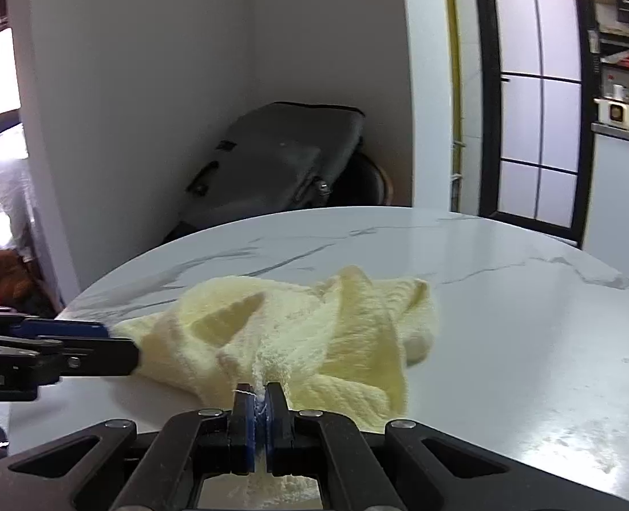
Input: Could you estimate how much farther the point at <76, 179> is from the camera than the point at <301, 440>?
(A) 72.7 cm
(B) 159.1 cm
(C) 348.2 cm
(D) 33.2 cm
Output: A
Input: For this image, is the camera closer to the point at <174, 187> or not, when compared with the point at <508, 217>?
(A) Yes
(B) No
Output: A
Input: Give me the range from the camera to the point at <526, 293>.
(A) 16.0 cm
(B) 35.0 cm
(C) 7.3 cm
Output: B
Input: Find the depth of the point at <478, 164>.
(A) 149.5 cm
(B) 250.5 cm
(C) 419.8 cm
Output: B
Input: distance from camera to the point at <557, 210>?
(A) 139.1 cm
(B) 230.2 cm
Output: B
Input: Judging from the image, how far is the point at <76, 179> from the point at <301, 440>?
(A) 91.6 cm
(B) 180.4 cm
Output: A
